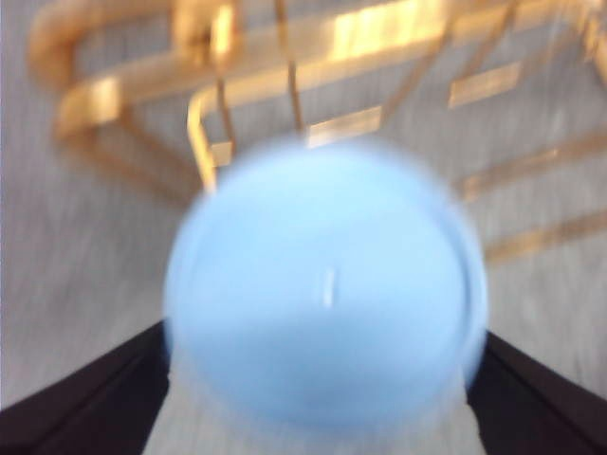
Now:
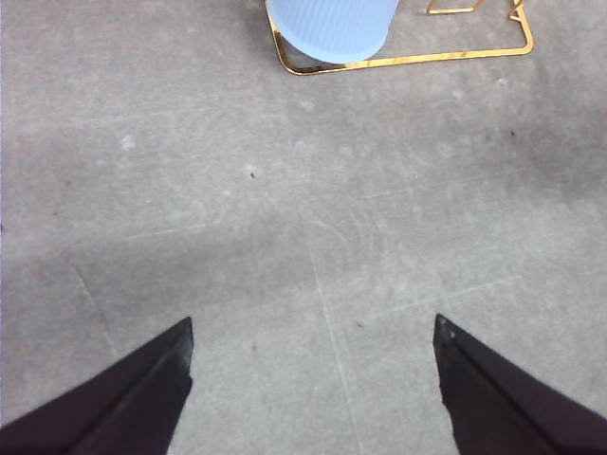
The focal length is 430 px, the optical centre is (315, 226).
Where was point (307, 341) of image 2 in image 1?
out of view
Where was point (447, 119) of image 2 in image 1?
hidden
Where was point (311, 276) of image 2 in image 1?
out of view
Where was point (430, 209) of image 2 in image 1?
out of view
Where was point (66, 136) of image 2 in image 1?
out of view
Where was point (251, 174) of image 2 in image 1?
out of view
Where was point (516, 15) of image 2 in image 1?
out of view
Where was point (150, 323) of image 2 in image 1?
out of view
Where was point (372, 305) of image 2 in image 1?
out of view
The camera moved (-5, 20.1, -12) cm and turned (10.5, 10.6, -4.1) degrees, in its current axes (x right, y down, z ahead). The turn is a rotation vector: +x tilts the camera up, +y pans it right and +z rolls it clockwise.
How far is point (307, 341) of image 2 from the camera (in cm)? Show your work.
In image 1: out of view, so can't triangulate
Depth ~ 27.1 cm
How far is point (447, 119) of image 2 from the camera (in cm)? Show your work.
In image 1: hidden, so can't triangulate
Depth ~ 34.4 cm
